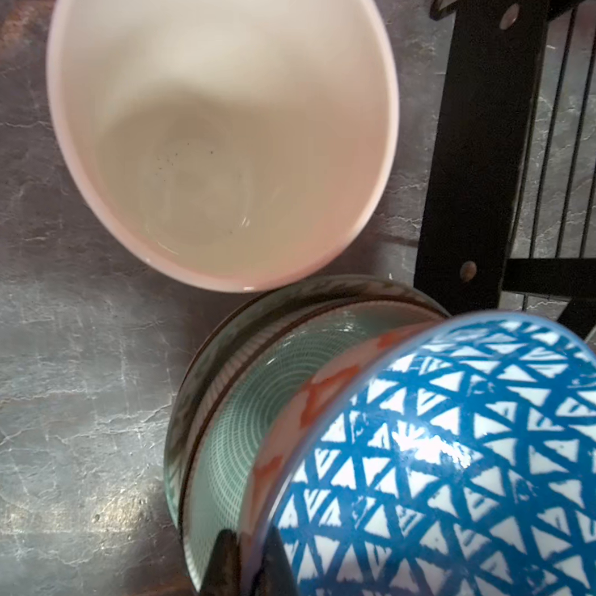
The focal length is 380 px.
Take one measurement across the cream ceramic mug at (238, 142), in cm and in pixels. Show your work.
Actual span ≈ 7.9 cm
Opposite edges: (58, 142), (396, 142)
Span in the image = 396 − 58 = 338 px
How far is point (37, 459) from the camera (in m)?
0.183
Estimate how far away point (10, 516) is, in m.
0.183
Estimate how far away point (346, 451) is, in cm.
13.3
